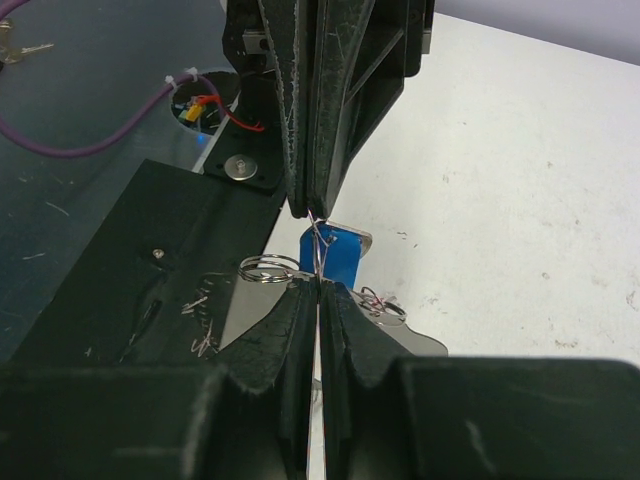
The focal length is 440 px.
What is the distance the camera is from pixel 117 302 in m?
0.33

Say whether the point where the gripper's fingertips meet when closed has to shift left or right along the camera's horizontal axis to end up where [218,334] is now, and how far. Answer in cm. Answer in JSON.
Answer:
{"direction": "left", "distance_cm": 7.4}

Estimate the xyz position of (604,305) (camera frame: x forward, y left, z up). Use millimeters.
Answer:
(363, -243, -56)

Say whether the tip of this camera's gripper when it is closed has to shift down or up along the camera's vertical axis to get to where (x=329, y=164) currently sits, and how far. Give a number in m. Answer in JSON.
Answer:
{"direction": "up", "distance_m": 0.041}

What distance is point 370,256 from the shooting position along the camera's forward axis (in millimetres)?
368

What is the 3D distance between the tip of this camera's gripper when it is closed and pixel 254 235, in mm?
224

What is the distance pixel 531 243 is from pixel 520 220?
0.99 inches

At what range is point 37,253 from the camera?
1.118 ft

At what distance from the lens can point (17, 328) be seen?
0.31 metres

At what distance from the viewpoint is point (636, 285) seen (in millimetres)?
377

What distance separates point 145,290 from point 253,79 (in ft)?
0.65

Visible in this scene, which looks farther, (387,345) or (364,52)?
(364,52)

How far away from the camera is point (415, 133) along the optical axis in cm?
45.0

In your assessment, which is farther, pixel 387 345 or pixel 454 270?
pixel 454 270

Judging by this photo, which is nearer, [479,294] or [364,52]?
[364,52]

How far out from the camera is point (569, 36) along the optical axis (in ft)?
1.86

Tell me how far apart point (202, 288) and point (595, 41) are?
0.59 metres

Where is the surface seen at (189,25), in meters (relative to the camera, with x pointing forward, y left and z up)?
(0.502, 0.151, 0.249)

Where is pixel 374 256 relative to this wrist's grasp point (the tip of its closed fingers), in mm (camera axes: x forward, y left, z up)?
(219, -47, 4)

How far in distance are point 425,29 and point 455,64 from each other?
390 mm

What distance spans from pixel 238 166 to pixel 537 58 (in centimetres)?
41.2

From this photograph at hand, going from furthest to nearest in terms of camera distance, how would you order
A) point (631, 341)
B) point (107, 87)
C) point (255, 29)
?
point (107, 87) > point (631, 341) > point (255, 29)

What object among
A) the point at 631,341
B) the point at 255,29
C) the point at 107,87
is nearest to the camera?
the point at 255,29

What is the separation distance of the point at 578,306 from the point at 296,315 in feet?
1.10

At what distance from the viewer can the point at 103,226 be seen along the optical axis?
35.7 cm

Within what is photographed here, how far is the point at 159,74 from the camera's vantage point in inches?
17.95

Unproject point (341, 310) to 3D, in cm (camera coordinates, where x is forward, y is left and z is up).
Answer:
(12.0, -0.6, -1.9)
